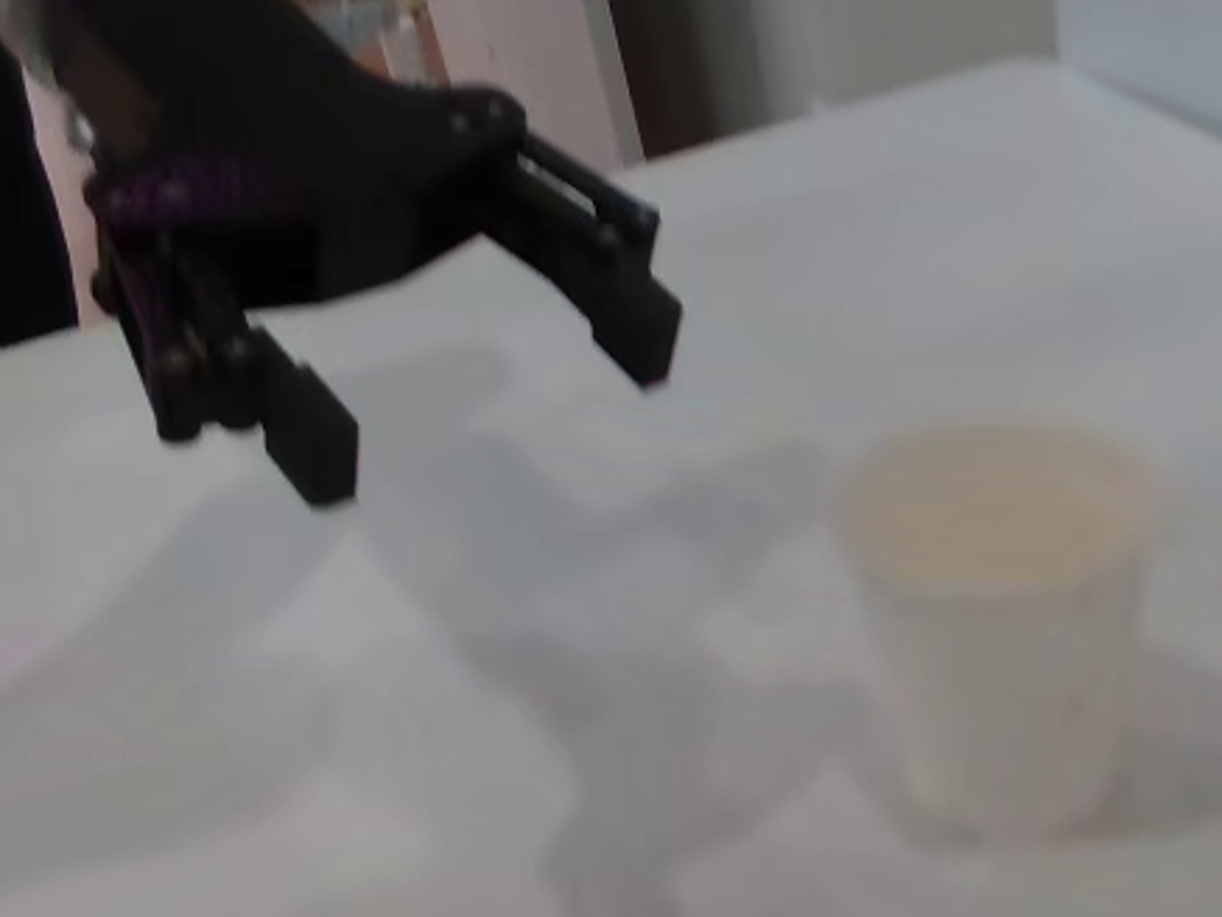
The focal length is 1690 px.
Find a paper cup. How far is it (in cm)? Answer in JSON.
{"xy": [1002, 619], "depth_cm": 36.3}
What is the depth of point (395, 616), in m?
0.519
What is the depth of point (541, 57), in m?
2.065
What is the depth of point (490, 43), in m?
2.194
